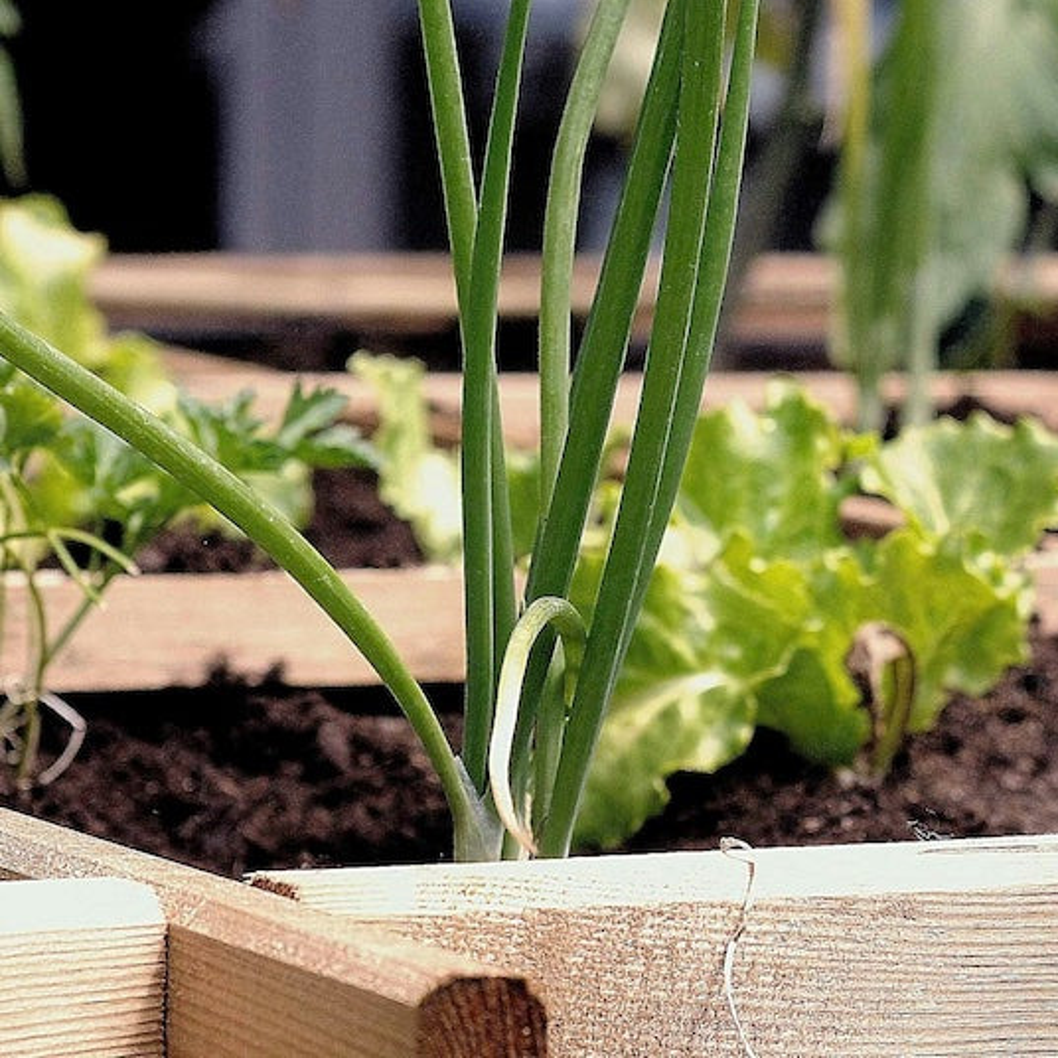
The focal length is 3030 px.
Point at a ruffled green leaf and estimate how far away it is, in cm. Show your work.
Location: (672, 695)
Edges: (612, 845), (717, 581)
Apparent size = sqrt((717 - 612)**2 + (845 - 581)**2) = 284 px
Physical size ~ 10.3 cm
Depth = focal length * physical size / apparent size = 3030 * 10.3 / 284 = 109.9 cm
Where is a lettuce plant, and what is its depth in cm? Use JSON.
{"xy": [818, 595], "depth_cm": 111.4}
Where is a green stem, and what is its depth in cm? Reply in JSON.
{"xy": [606, 334], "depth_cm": 87.7}
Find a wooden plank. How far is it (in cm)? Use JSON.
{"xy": [431, 293], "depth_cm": 210.7}
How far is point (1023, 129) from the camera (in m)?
1.801
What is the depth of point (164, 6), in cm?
276.2
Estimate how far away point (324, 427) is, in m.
1.092
